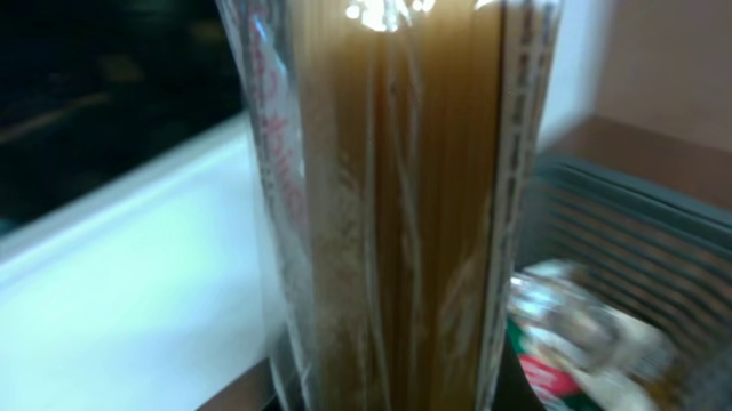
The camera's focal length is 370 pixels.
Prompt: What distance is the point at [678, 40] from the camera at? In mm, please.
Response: 727

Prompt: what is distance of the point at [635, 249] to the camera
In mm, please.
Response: 417

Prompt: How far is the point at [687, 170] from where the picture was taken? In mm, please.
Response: 754

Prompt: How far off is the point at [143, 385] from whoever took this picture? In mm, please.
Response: 506

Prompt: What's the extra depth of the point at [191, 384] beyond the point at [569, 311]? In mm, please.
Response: 108

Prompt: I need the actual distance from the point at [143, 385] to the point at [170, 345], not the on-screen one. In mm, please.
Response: 68

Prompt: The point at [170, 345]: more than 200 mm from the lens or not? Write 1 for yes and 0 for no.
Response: 1

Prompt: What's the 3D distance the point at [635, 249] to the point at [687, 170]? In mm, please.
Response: 503

